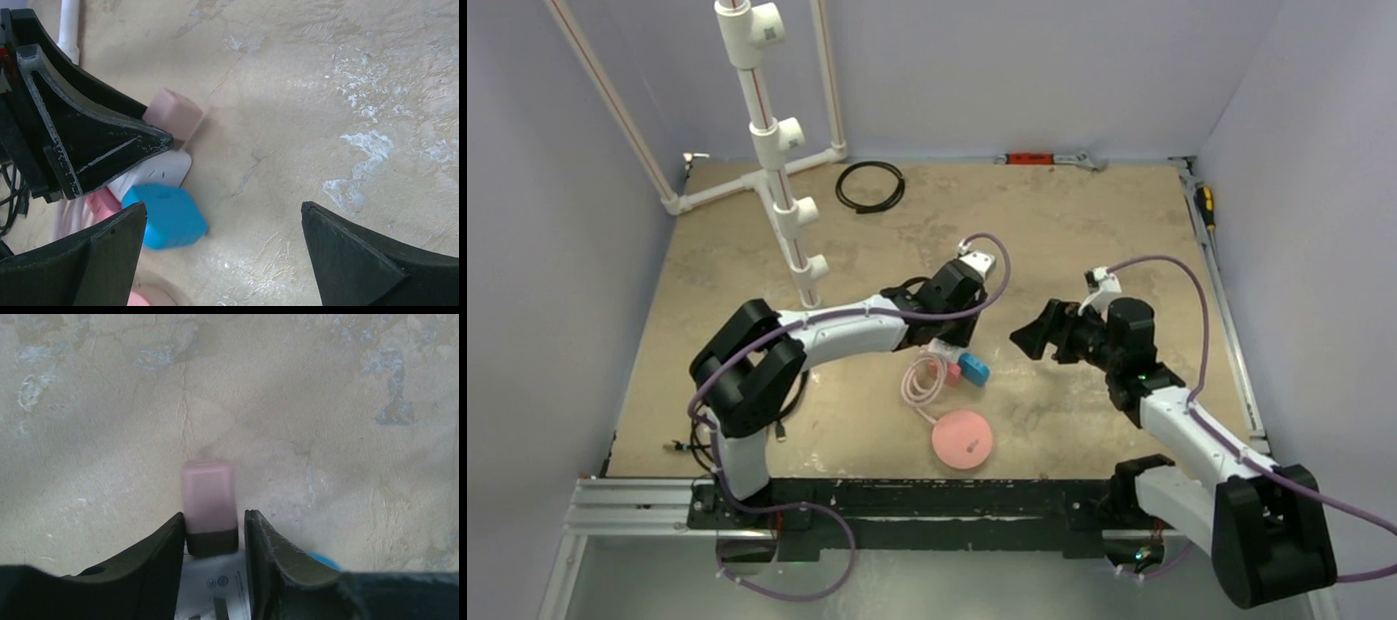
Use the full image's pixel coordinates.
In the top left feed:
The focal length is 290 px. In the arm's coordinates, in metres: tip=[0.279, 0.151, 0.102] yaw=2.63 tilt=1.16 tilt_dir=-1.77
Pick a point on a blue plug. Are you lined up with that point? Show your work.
Blue plug: at (168, 216)
Where the gripper would land if lowered straight down: (291, 208)
Error right in the image ≈ -0.078 m
Error up in the image ≈ -0.006 m
Image right, in the arm's axes = (cos(yaw), sin(yaw)) = (cos(2.63), sin(2.63)) = (-0.872, 0.490)
Image up, in the arm's axes = (-sin(yaw), cos(yaw)) = (-0.490, -0.872)
Move = error right × image right + error up × image up = -0.078 × (-0.872, 0.490) + (-0.006) × (-0.490, -0.872) = (0.071, -0.033) m
Goal = tip + move = (0.279, 0.151) + (0.071, -0.033) = (0.350, 0.118) m
Distance to move = √(0.071² + (-0.033)²) = 0.078 m
Lined up (within 0.02 m)? 0.078 ≥ 0.02, so no
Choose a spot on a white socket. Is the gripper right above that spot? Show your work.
White socket: at (157, 171)
Where the gripper would land if lowered straight down: (291, 208)
Error right in the image ≈ -0.099 m
Error up in the image ≈ 0.032 m
Image right, in the arm's axes = (cos(yaw), sin(yaw)) = (cos(2.63), sin(2.63)) = (-0.872, 0.490)
Image up, in the arm's axes = (-sin(yaw), cos(yaw)) = (-0.490, -0.872)
Move = error right × image right + error up × image up = -0.099 × (-0.872, 0.490) + 0.032 × (-0.490, -0.872) = (0.071, -0.076) m
Goal = tip + move = (0.279, 0.151) + (0.071, -0.076) = (0.350, 0.075) m
Distance to move = √(0.071² + (-0.076)²) = 0.104 m
Lined up (within 0.02 m)? 0.104 ≥ 0.02, so no
